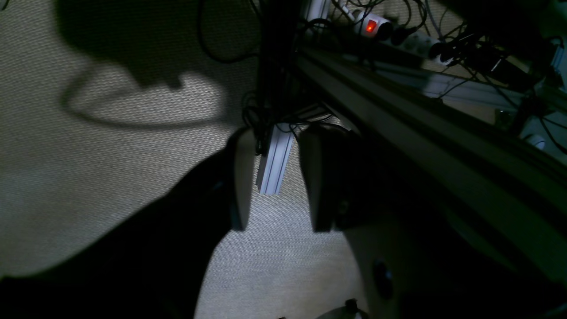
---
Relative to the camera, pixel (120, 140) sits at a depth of 57.9 cm.
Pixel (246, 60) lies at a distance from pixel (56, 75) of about 39.2 cm.
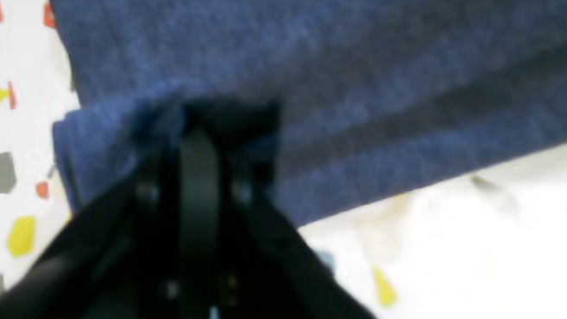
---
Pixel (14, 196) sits 14.1 cm from the camera.
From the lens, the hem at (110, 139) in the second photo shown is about 12.1 cm away.
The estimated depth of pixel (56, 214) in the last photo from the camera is 13.8 cm.
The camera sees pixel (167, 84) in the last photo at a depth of 12.9 cm.
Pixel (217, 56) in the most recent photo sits 13.3 cm from the camera.
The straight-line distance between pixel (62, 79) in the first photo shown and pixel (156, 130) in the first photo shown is 19.9 cm.
